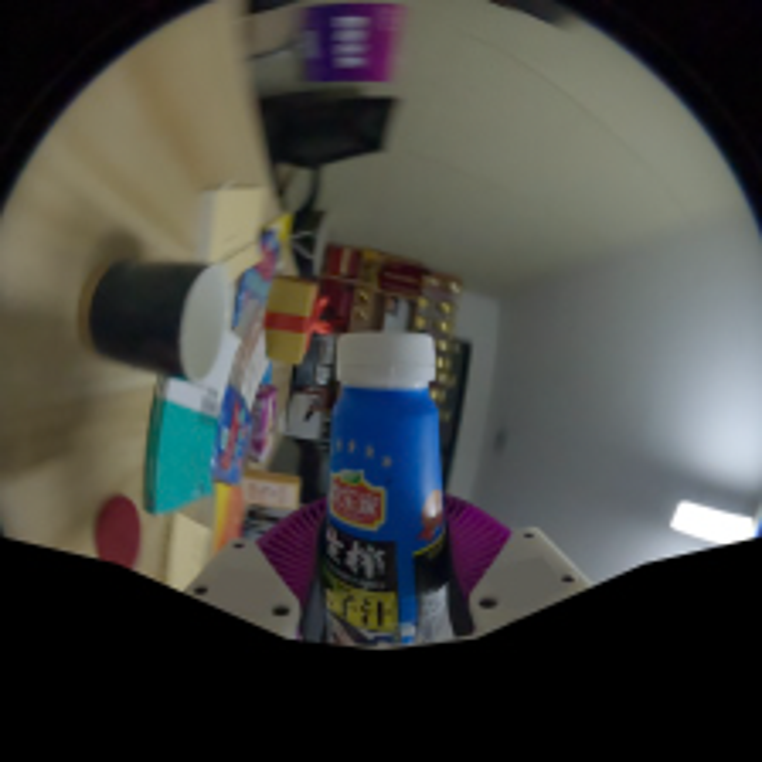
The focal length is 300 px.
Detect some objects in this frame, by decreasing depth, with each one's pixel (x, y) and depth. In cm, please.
red box: [396, 277], 326.7 cm
red box: [338, 311], 315.5 cm
red box: [341, 260], 311.9 cm
beige box: [280, 491], 69.2 cm
yellow gift box: [294, 311], 67.3 cm
colorful snack package: [233, 447], 51.8 cm
teal box: [181, 440], 30.0 cm
black paper cup: [164, 318], 13.6 cm

